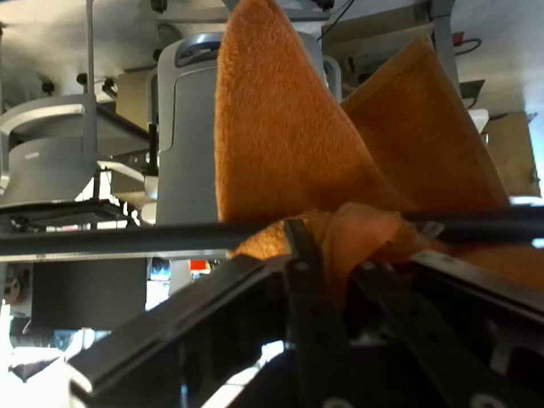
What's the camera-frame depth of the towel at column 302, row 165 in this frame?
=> I'd estimate 21.4 cm.
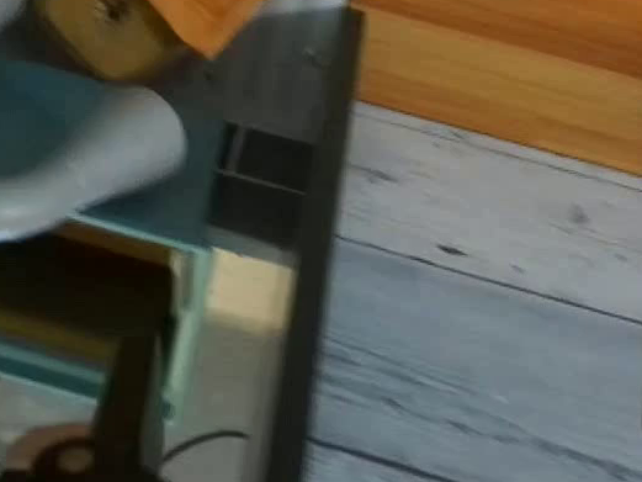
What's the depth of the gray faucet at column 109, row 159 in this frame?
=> I'd estimate 32.2 cm.
